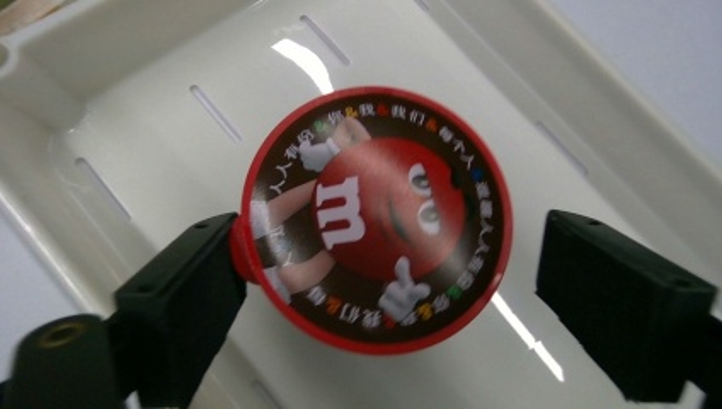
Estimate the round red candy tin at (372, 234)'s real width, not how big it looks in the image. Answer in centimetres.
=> 6.3 cm.
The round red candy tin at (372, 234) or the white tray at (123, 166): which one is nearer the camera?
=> The round red candy tin.
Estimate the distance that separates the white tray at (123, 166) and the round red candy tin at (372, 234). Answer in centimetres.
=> 12.5 cm.
